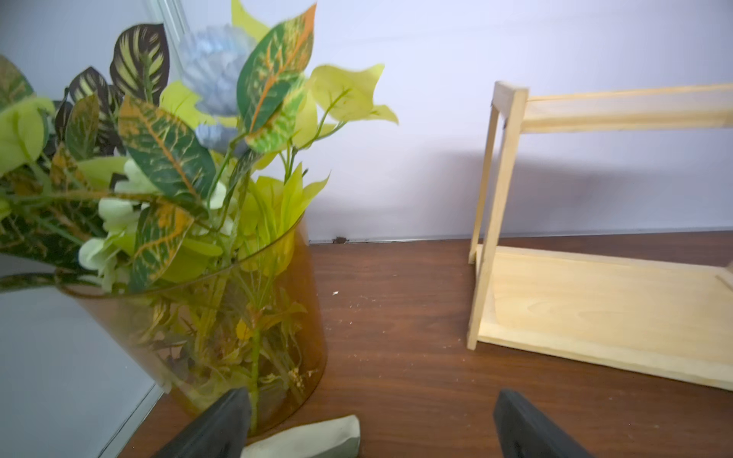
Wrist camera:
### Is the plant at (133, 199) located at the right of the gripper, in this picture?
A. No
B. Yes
A

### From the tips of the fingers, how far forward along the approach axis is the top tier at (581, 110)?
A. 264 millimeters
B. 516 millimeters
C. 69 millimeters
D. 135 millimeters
D

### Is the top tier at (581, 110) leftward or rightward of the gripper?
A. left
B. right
B

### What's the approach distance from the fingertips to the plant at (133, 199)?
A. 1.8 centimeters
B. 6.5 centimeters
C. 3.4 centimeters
B

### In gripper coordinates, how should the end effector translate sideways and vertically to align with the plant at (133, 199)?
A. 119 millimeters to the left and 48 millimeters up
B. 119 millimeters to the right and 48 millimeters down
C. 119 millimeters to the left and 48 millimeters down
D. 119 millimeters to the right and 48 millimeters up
A

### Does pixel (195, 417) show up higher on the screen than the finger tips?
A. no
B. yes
A

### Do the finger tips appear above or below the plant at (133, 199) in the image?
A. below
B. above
A

